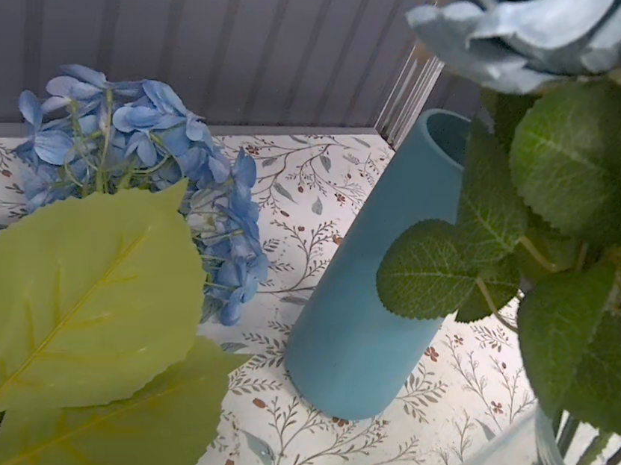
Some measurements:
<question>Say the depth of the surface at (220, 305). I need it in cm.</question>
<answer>40.1 centimetres.</answer>
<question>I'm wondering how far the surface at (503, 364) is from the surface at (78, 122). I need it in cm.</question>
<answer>41.7 centimetres.</answer>
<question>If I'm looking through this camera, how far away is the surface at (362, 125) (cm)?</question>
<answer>80.1 centimetres.</answer>
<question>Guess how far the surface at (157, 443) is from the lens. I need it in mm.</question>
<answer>291 millimetres.</answer>
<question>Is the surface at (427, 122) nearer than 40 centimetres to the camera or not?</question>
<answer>Yep.</answer>
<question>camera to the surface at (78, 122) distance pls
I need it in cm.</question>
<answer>35.4 centimetres.</answer>
